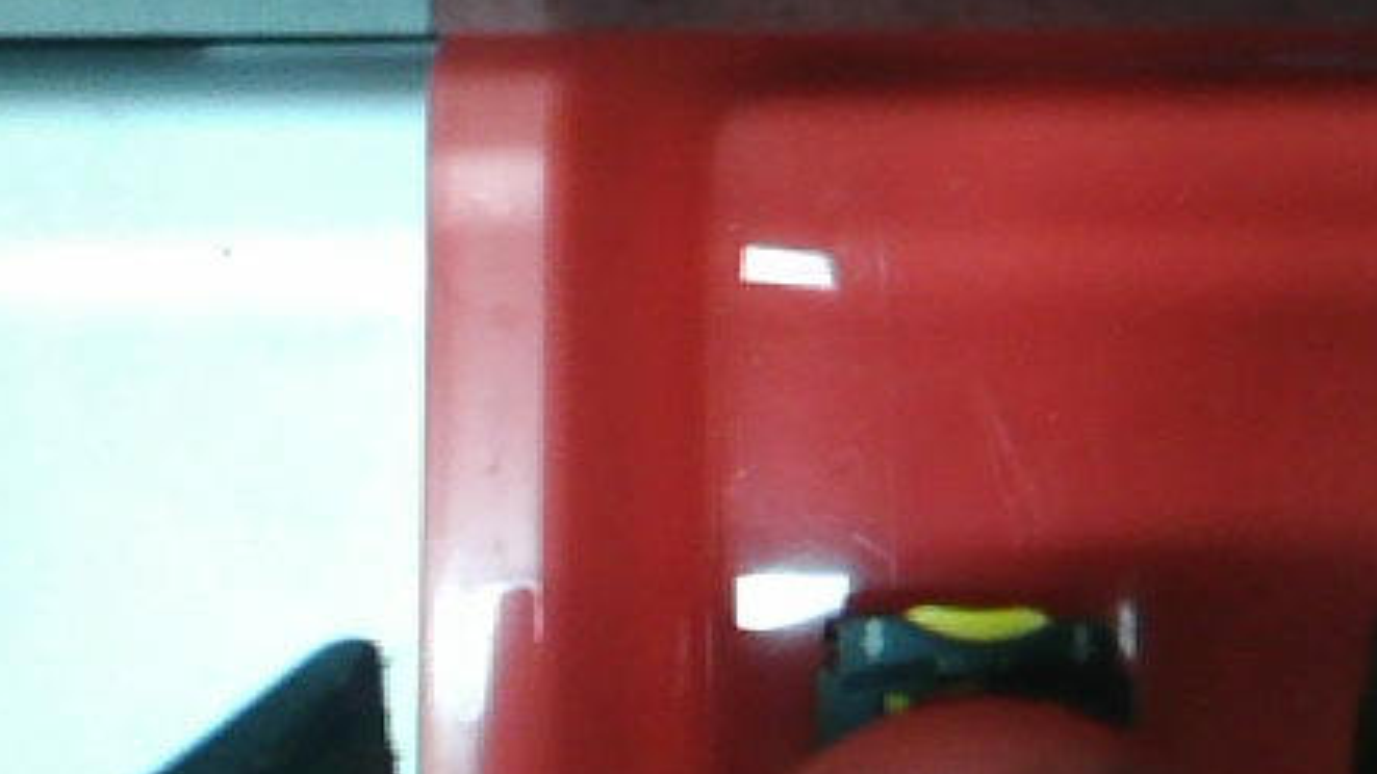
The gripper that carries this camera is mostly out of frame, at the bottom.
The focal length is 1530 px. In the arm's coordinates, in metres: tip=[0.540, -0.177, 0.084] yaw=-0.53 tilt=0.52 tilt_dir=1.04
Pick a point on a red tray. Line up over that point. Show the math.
Red tray: pixel (1228, 351)
Where the gripper would land: (912, 751)
Error right in the picture ≈ 0.037 m
Error up in the picture ≈ 0.036 m
Picture right, in the arm's axes = (cos(yaw), sin(yaw)) = (cos(-0.53), sin(-0.53)) = (0.863, -0.506)
Picture up, in the arm's axes = (-sin(yaw), cos(yaw)) = (0.506, 0.863)
Move = error right × picture right + error up × picture up = 0.037 × (0.863, -0.506) + 0.036 × (0.506, 0.863) = (0.050, 0.012) m
Goal = tip + move = (0.540, -0.177) + (0.050, 0.012) = (0.590, -0.165) m
Distance to move = √(0.050² + 0.012²) = 0.051 m
Lined up before moving (within 0.02 m)? 0.051 ≥ 0.02, so no
